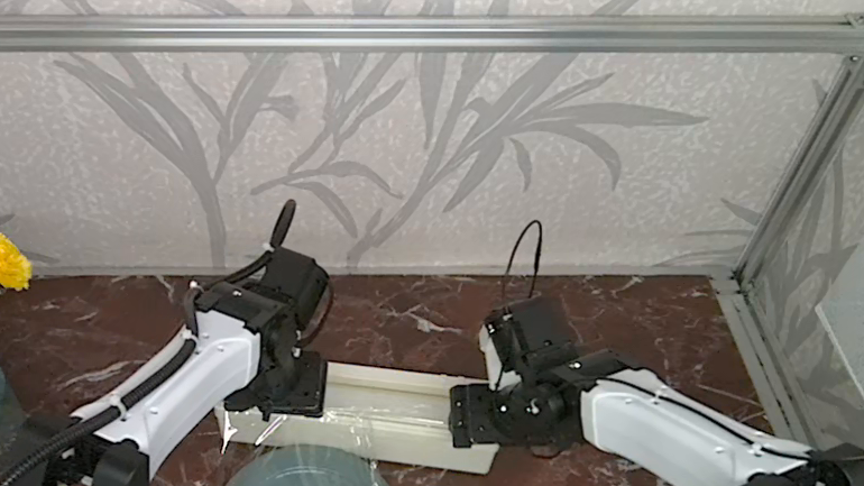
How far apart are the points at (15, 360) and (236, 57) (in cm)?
50.7
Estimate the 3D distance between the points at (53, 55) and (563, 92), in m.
0.638
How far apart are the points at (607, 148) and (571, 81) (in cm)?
12.6
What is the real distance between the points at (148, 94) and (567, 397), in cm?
65.7
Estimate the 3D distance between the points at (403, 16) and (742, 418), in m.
0.669
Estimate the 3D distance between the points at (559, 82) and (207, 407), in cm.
66.5
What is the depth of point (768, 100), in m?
1.058
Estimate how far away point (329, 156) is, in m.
1.121
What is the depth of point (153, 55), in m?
1.004
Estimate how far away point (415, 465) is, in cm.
102.0
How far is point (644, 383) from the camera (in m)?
0.667
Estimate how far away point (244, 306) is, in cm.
71.6
